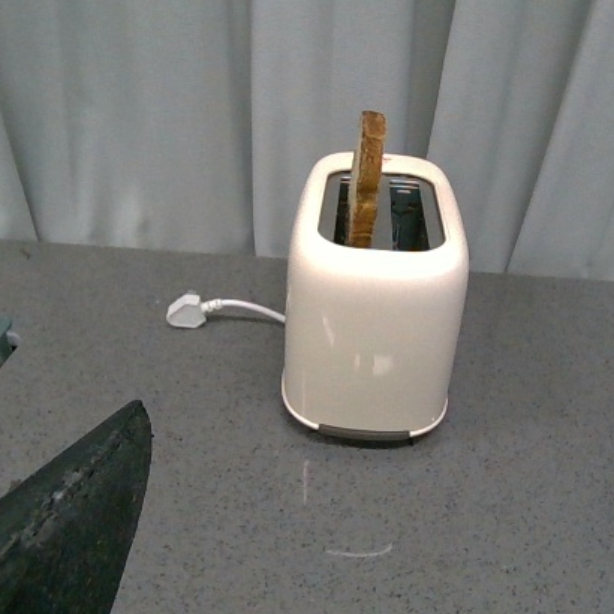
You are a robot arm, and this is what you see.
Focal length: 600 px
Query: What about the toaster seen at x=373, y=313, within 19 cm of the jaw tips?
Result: no
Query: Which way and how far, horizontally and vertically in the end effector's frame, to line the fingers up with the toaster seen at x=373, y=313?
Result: right: 1.4 cm; down: 13.3 cm
